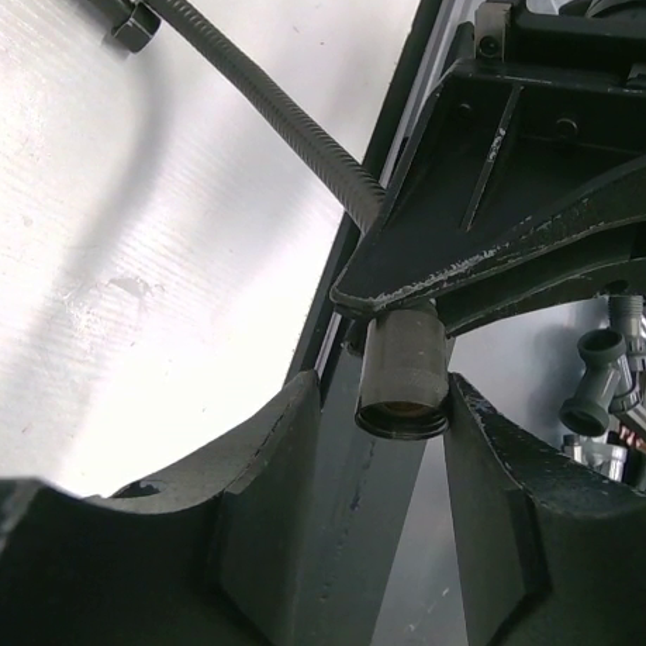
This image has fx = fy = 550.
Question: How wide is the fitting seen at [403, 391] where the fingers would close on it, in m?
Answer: 0.020

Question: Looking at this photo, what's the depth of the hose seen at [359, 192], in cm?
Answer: 16.9

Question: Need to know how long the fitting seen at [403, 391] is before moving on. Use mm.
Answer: 33

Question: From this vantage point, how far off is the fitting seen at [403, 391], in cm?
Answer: 12.8

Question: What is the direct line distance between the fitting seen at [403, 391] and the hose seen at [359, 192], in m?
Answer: 0.070

